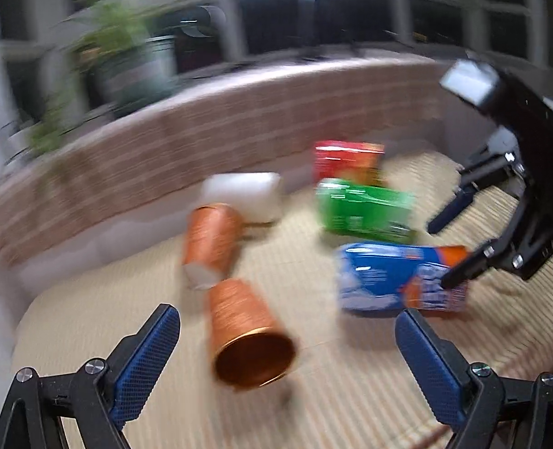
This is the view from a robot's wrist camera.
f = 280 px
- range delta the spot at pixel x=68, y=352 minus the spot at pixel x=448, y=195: -10.5 cm
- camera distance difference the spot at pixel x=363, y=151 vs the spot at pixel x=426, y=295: 15.6 cm
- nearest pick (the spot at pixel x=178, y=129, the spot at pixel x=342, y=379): The spot at pixel x=342, y=379
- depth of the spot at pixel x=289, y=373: 22.4 cm
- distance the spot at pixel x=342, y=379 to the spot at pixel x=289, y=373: 4.8 cm
